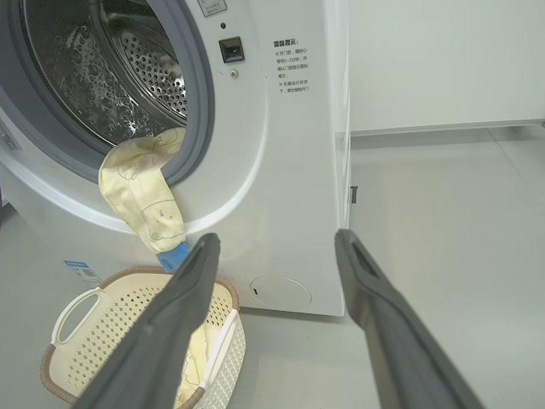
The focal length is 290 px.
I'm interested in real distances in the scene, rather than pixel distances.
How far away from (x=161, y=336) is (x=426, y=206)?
2.560ft

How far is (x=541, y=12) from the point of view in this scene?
2.145 ft

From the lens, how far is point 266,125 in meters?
0.310

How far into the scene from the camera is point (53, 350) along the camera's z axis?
0.453m

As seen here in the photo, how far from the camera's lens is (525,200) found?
2.225ft

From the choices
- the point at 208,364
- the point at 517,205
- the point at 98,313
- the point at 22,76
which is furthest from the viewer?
the point at 517,205

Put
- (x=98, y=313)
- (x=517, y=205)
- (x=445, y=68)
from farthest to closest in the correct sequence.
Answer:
(x=445, y=68), (x=517, y=205), (x=98, y=313)

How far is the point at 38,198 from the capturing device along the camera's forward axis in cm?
49.2

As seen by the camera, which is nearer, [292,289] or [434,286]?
[292,289]

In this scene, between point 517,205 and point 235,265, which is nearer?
point 235,265

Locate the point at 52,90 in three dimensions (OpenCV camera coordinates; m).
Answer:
(-0.351, -0.182, 0.459)

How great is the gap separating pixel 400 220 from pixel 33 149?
2.442 feet

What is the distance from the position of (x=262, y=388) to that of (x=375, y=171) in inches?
25.77

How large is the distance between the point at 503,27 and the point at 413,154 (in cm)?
38.3

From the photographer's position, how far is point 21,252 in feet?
2.924

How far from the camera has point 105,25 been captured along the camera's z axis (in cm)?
55.6

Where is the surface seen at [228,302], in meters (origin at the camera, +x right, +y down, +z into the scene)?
(-0.073, 0.165, 0.497)

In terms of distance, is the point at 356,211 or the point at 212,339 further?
the point at 356,211

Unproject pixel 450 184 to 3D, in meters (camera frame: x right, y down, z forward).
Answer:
(0.481, -0.054, 0.772)

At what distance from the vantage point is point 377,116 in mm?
881

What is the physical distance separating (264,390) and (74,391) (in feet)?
0.961

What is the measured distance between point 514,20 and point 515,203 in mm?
452

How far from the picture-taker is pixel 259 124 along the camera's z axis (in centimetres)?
32.4
